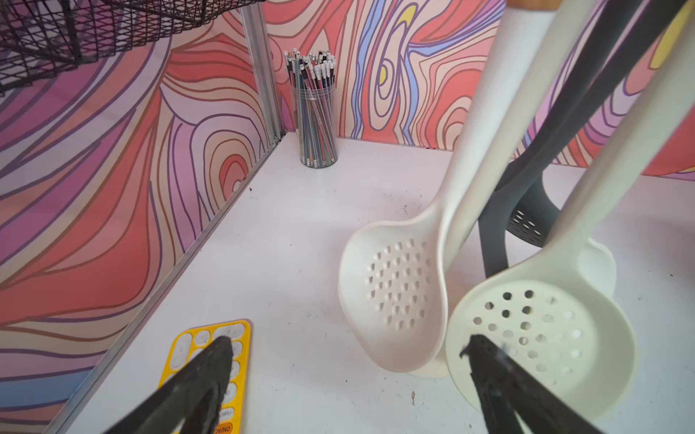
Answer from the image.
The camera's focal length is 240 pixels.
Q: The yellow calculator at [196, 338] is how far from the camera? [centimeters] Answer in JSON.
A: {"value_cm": 27.8}
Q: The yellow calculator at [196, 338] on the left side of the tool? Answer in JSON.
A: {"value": true}
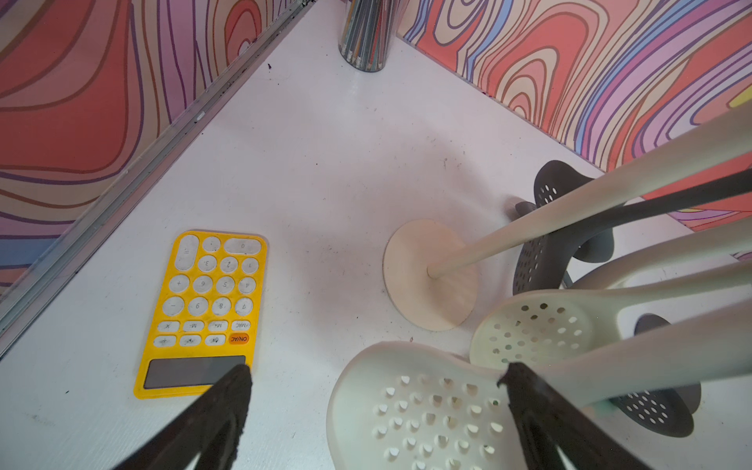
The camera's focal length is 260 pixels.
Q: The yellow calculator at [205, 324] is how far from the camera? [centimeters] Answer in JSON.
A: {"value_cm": 24.1}
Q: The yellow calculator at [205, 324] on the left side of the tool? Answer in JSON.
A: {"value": true}
